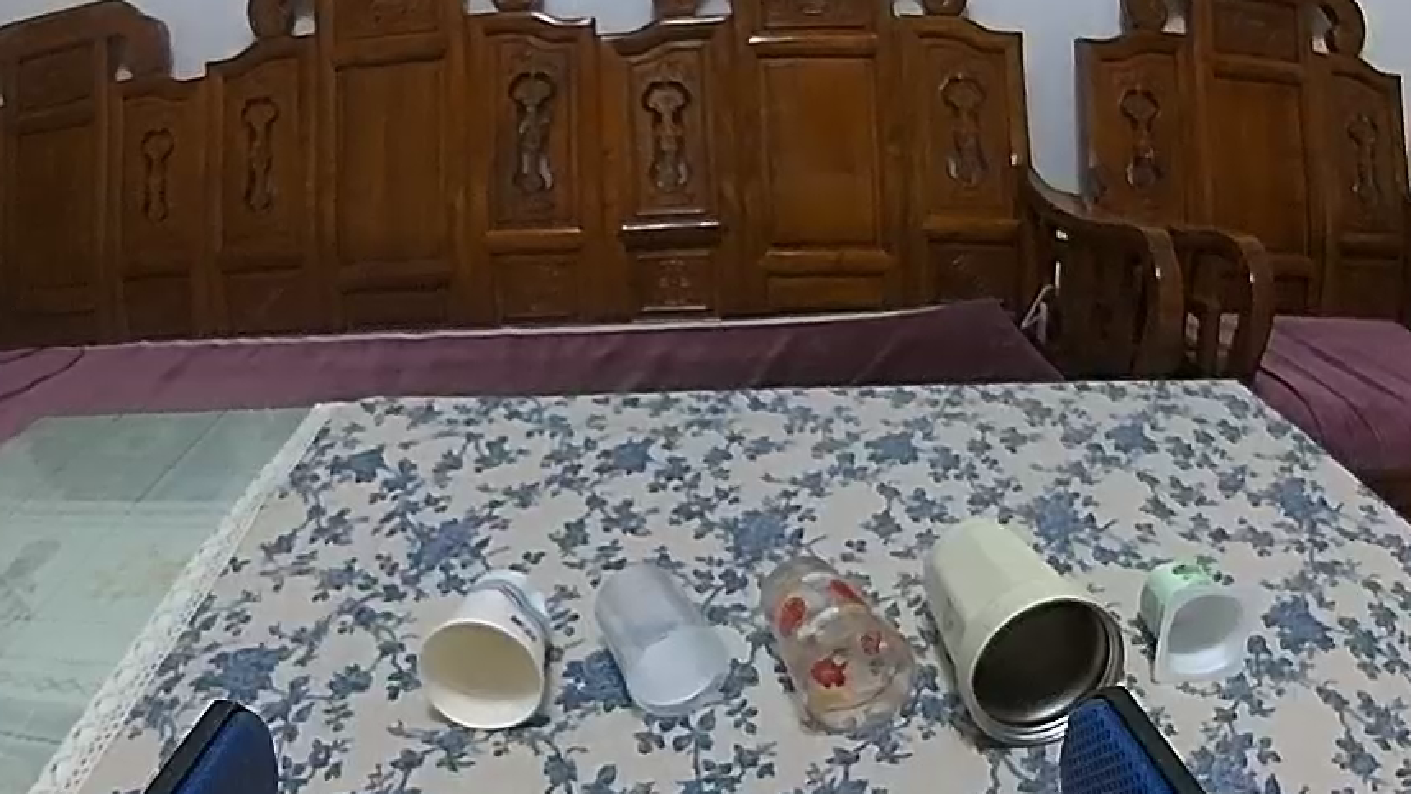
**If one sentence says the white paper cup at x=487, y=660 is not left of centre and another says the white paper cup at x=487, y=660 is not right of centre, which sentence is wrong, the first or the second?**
The first

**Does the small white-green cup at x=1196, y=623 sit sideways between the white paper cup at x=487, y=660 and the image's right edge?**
Yes

